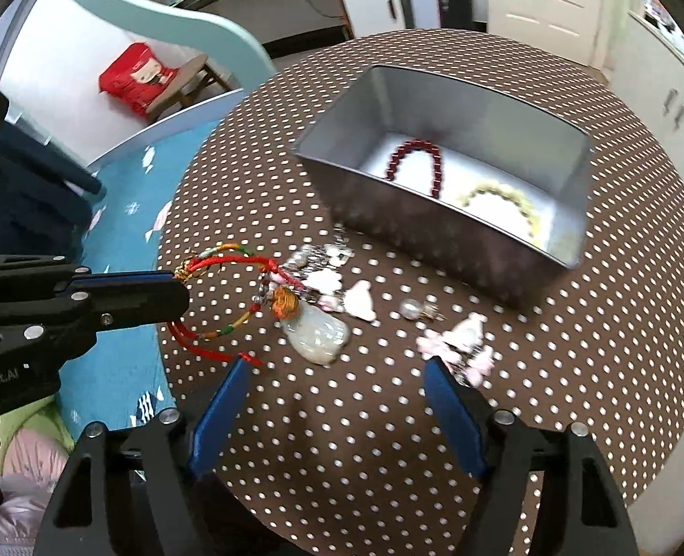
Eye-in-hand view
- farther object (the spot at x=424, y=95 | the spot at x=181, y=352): The spot at x=181, y=352.
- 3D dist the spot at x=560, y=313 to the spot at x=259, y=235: 0.204 m.
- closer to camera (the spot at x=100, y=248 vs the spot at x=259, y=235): The spot at x=259, y=235.
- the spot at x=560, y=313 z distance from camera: 0.128 m.
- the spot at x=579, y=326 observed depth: 0.121 m.
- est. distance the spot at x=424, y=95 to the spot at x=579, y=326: 0.170 m.
